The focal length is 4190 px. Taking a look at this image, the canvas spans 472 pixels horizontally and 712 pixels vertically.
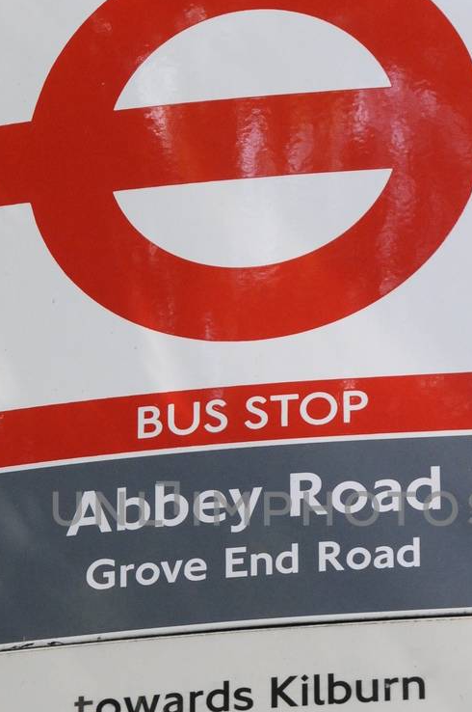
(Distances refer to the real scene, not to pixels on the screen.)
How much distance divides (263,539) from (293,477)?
0.32 feet

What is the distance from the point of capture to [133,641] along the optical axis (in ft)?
15.7

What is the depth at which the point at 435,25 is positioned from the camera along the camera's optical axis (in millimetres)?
5354

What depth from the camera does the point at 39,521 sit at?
16.3ft

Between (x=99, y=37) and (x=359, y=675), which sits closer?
(x=359, y=675)

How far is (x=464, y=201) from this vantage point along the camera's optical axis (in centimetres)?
511

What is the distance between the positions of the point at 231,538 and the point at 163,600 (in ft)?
0.35

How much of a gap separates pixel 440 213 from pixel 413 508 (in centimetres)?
50

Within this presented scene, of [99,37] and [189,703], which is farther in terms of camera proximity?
[99,37]

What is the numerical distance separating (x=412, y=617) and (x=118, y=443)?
1.77 ft

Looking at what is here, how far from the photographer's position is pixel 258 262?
5.14m

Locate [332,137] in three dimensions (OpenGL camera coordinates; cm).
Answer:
(12, 27, -528)

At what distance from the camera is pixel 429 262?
504 cm

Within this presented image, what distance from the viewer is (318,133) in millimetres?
5285

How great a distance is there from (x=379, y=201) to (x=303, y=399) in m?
0.34

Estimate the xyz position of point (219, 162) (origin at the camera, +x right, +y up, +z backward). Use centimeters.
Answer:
(-2, 24, -532)

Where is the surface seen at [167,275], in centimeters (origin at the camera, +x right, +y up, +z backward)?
(-8, 10, -518)

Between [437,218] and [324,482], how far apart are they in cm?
44

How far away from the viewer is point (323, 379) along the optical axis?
4.93 metres

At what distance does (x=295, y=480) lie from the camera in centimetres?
485
